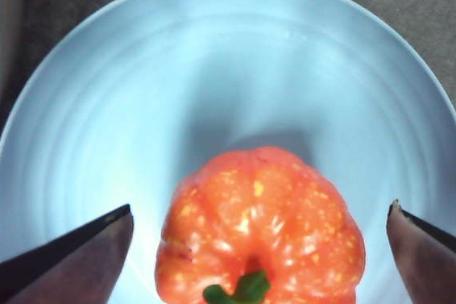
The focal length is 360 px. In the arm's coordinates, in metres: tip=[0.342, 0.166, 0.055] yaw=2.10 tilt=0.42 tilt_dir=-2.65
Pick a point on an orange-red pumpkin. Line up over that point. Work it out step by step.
Orange-red pumpkin: pixel (260, 242)
Going straight down, the gripper lands at: (261, 214)
Offset right in the image ≈ -0.001 m
Offset up in the image ≈ -0.008 m
Image right, in the arm's axes = (cos(yaw), sin(yaw)) = (cos(2.10), sin(2.10)) = (-0.505, 0.863)
Image up, in the arm's axes = (-sin(yaw), cos(yaw)) = (-0.863, -0.505)
Move = offset right · image right + offset up · image up = -0.001 · (-0.505, 0.863) + (-0.008) · (-0.863, -0.505) = (0.007, 0.003) m
New position = tip + move = (0.342, 0.166) + (0.007, 0.003) = (0.349, 0.169) m
Length of the move = √(0.007² + 0.003²) = 0.008 m
Lined up before the move (within 0.02 m)? 0.008 < 0.02, so yes
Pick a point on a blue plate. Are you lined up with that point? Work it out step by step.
Blue plate: pixel (239, 56)
Going straight down, the gripper lands at: (261, 214)
Offset right in the image ≈ -0.011 m
Offset up in the image ≈ 0.069 m
Image right, in the arm's axes = (cos(yaw), sin(yaw)) = (cos(2.10), sin(2.10)) = (-0.505, 0.863)
Image up, in the arm's axes = (-sin(yaw), cos(yaw)) = (-0.863, -0.505)
Move = offset right · image right + offset up · image up = -0.011 · (-0.505, 0.863) + 0.069 · (-0.863, -0.505) = (-0.054, -0.044) m
New position = tip + move = (0.342, 0.166) + (-0.054, -0.044) = (0.288, 0.122) m
Length of the move = √((-0.054)² + (-0.044)²) = 0.070 m
Lined up (within 0.02 m)? 0.070 ≥ 0.02, so no
